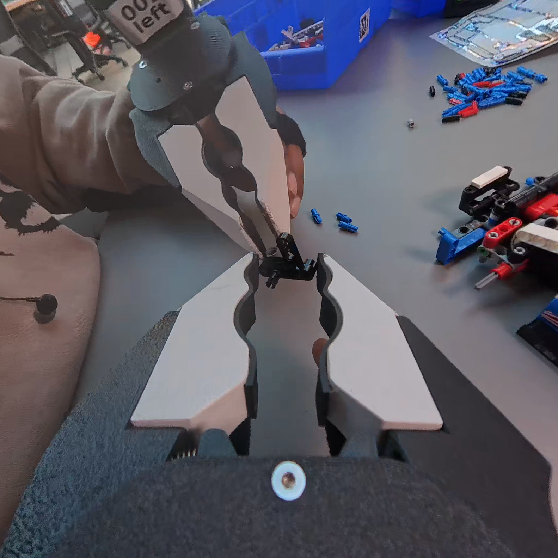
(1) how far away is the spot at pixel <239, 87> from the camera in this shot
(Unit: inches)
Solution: 6.6 inches
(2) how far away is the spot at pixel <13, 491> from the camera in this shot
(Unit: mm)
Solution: 155 millimetres
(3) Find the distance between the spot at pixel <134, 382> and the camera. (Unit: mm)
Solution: 72 millimetres
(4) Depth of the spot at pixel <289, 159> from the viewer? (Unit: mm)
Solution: 190 millimetres
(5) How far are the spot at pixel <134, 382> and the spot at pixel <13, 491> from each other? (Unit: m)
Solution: 0.159 metres
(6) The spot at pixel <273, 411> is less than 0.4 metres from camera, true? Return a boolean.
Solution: true
